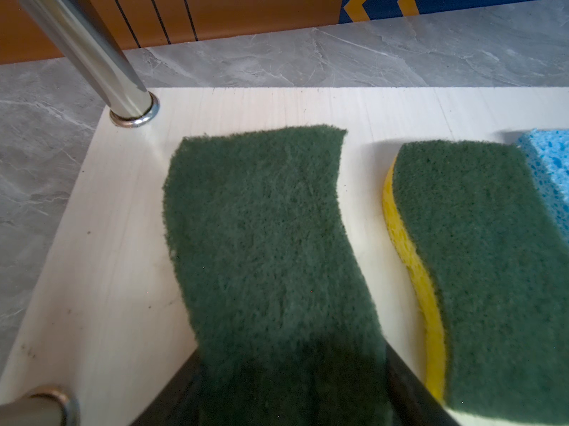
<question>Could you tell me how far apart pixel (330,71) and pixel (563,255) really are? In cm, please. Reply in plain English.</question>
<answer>The actual distance between pixel (330,71) and pixel (563,255) is close to 26.0 centimeters.</answer>
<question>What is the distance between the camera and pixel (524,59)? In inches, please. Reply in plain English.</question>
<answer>Relative to the camera, pixel (524,59) sits at a depth of 11.4 inches.</answer>
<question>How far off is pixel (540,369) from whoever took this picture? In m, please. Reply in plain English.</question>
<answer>Pixel (540,369) has a depth from the camera of 0.082 meters.</answer>
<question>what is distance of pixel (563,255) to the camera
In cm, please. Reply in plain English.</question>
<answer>The camera sees pixel (563,255) at a depth of 9.6 centimeters.</answer>
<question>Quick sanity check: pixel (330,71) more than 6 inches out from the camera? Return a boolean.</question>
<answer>true</answer>
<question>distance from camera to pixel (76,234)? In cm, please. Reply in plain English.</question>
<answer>From where the picture was taken, pixel (76,234) is about 12.9 centimeters away.</answer>
